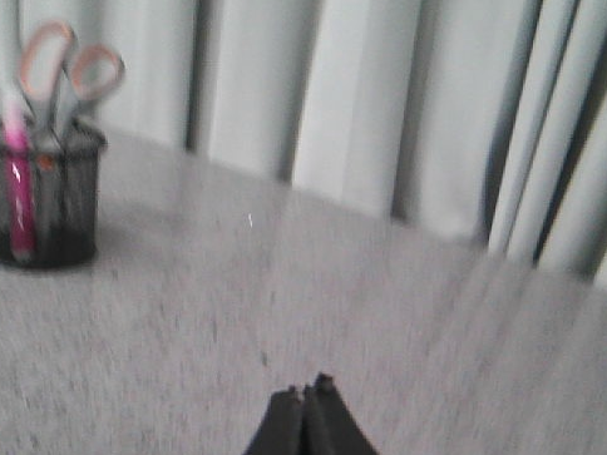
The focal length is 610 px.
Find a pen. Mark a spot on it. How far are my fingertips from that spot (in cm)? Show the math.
Where the fingertips would meet: pixel (310, 434), depth ≈ 11.7 cm
Pen: pixel (19, 183), depth ≈ 42.9 cm
Ahead = object depth − fingertip depth = 42.9 − 11.7 = 31.2 cm
Right of the fingertips ≈ -20.0 cm
Down from the fingertips ≈ -9.0 cm
Total distance = √(ahead² + right² + down²) = √(31.2² + (-20.0)² + (-9.0)²) = 38.1 cm
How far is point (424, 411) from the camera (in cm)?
39.5
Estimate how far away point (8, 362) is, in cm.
35.8
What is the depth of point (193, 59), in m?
0.774
